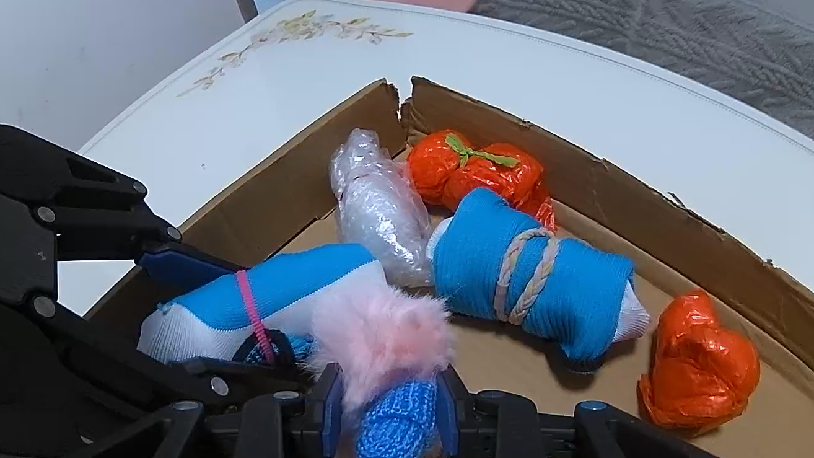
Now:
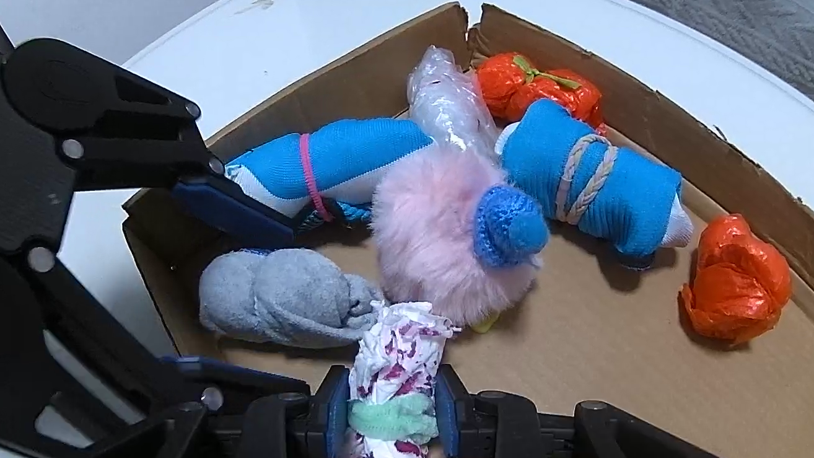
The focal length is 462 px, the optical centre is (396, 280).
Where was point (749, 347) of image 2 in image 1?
[718, 431]
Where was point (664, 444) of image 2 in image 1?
on the gripper
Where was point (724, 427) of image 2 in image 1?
out of view
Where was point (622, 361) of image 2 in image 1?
out of view
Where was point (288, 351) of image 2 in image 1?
hidden
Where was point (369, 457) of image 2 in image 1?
out of view
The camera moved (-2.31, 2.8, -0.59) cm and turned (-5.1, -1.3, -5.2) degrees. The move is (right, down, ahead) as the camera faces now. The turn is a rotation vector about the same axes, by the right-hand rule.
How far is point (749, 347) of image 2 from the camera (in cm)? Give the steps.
In image 1: (718, 431)
Lens distortion: too large to triangulate
Estimated depth ≈ 14.3 cm
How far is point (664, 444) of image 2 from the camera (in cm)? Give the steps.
In image 1: it moves with the camera, so can't triangulate
Estimated depth ≈ 7.2 cm
